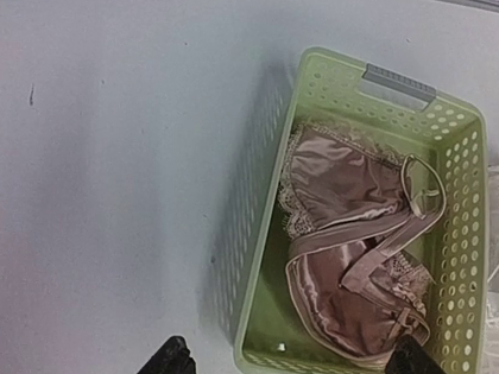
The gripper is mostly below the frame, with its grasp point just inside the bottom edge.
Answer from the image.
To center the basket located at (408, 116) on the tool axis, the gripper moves 12.3 cm to the right and 6.5 cm down.
